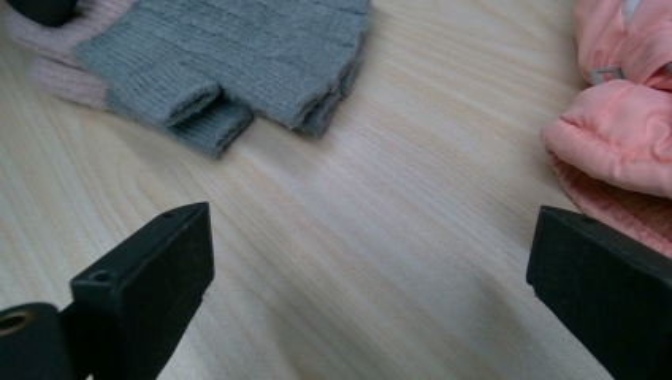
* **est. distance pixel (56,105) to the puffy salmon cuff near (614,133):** 235 millimeters.
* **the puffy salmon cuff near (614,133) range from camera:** 95 millimeters.
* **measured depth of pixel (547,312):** 105 millimeters.
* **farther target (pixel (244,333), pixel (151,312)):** Pixel (244,333).
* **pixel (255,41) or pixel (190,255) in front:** Pixel (190,255).
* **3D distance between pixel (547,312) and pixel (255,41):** 159 millimeters.
